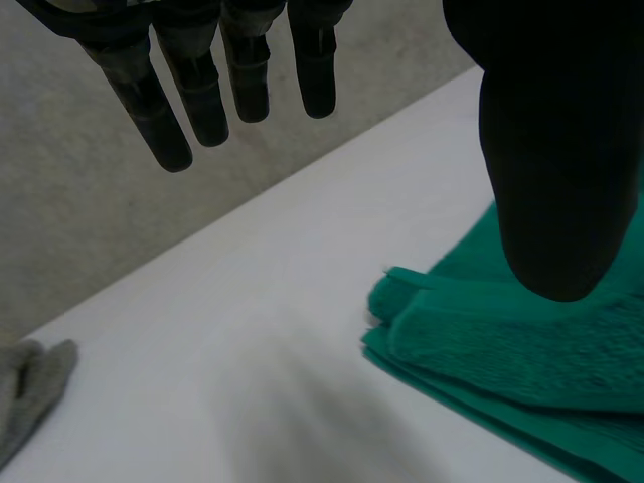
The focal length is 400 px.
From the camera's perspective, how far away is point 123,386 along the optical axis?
0.39m

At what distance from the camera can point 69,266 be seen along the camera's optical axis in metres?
0.64

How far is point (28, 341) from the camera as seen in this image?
1.683 feet

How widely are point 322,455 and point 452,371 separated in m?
0.10

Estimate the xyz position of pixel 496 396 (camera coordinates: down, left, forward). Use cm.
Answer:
(9.1, -10.3, 23.3)

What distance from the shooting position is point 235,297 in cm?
44.7

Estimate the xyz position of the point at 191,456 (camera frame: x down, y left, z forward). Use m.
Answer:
(0.152, 0.095, 0.282)

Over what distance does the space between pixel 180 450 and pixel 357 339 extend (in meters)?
0.16

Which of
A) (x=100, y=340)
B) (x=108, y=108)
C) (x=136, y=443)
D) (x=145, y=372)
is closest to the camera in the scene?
(x=136, y=443)

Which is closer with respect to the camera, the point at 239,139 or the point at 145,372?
the point at 145,372

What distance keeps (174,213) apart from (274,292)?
14.14 inches

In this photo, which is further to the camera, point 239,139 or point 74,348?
point 239,139

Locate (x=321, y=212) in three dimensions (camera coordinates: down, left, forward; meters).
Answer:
(-0.045, 0.002, 0.556)

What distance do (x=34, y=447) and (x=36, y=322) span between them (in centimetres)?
34.3

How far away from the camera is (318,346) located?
32.9 centimetres

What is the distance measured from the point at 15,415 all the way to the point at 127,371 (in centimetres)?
10.2

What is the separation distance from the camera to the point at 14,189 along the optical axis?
57.6cm

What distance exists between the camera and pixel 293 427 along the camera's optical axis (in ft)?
0.89

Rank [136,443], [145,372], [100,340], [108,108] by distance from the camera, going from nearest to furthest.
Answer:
[136,443]
[145,372]
[100,340]
[108,108]

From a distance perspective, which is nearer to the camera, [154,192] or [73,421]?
[73,421]

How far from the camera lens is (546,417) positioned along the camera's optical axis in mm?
214

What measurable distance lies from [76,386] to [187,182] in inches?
14.90

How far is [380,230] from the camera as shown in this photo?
0.45m
